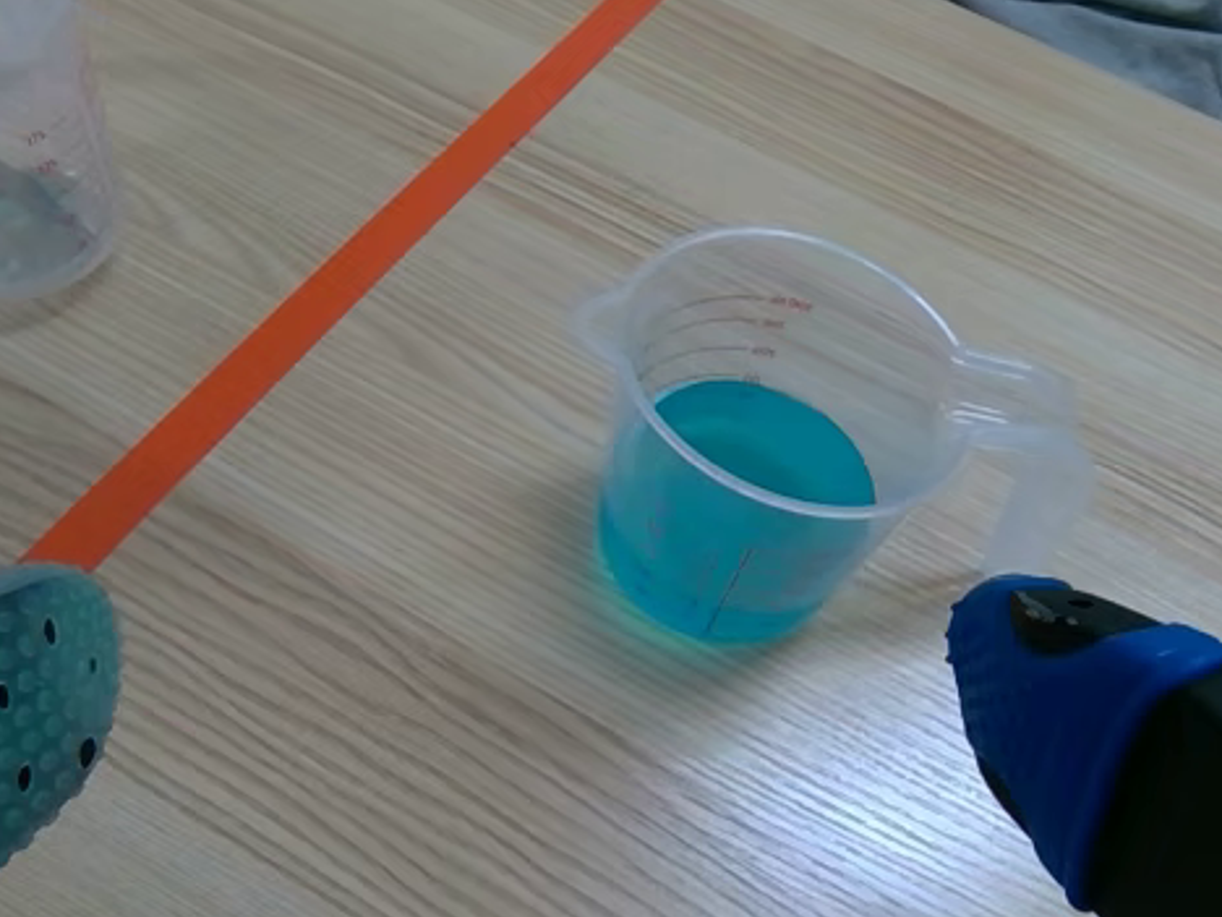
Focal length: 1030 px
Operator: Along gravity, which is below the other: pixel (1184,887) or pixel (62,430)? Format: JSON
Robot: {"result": "pixel (62,430)"}
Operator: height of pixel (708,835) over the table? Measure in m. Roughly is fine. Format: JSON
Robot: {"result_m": 0.00}
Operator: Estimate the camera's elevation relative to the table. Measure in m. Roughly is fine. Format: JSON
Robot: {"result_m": 0.28}
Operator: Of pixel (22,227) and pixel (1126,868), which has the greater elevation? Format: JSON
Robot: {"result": "pixel (1126,868)"}
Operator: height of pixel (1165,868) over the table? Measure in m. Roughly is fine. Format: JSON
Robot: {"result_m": 0.20}
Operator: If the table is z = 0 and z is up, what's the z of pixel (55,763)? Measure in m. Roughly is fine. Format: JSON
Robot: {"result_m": 0.18}
